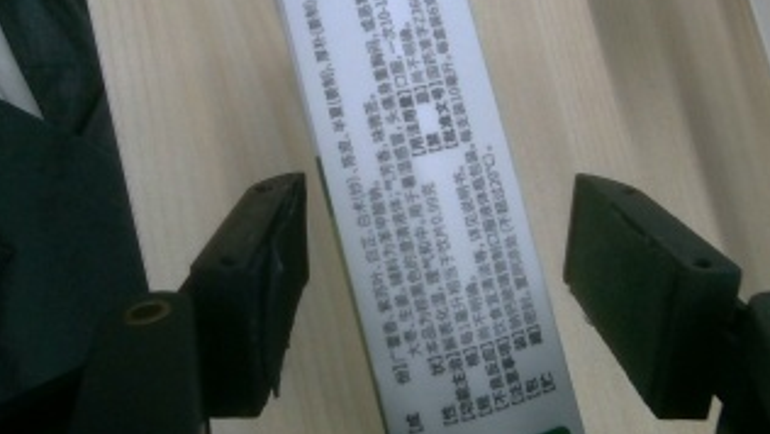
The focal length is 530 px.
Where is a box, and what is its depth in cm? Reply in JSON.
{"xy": [408, 164], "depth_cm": 7.5}
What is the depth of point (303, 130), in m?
0.168
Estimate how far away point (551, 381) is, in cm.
7.5
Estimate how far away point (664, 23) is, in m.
0.179
